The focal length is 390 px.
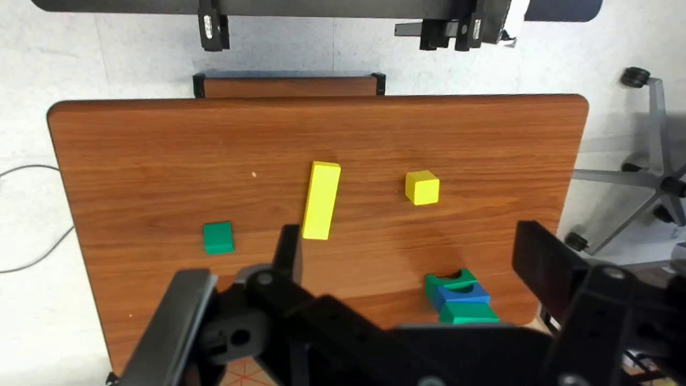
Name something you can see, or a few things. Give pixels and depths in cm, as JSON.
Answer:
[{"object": "bench", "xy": [161, 177], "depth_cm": 41.3}, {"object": "yellow cube", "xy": [423, 188], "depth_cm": 42.7}, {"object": "green wedge", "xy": [468, 313], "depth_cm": 45.5}, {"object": "yellow rectangular block", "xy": [321, 200], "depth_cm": 43.9}]

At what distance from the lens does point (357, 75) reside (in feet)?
3.477

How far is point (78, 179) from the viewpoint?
1.308 feet

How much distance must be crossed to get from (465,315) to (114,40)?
98.1 cm

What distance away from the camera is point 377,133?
0.437 m

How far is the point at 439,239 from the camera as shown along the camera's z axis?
50.8 centimetres

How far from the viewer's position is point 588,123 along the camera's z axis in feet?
4.099

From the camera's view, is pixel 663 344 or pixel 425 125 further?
pixel 425 125

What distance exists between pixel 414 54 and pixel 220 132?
2.614ft

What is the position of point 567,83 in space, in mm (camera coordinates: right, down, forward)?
(674, -333, 1184)

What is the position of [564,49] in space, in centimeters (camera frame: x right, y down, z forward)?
(63.6, -42.0, 113.6)

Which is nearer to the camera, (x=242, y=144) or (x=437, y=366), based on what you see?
(x=437, y=366)

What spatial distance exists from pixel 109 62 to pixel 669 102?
1646 millimetres

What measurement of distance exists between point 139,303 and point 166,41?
28.57 inches

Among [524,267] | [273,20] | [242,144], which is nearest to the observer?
[524,267]

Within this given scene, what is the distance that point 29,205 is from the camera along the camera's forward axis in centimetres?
106.8

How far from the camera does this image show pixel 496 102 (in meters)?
0.441

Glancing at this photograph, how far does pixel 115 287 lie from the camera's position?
0.451 meters
